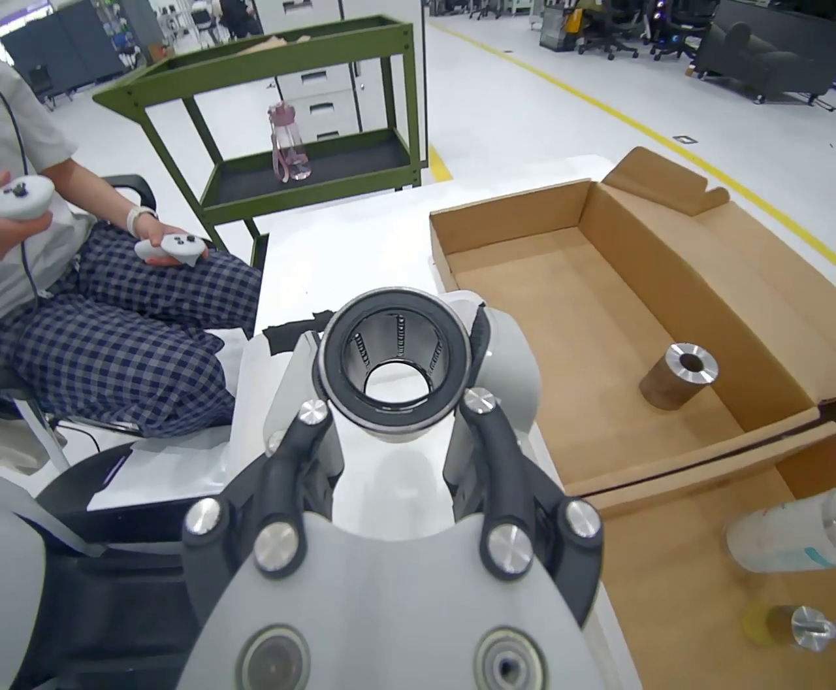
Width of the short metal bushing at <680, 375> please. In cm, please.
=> 3.8 centimetres.
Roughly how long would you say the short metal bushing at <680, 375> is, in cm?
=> 6.2 centimetres.
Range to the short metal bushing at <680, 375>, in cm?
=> 22.7 centimetres.
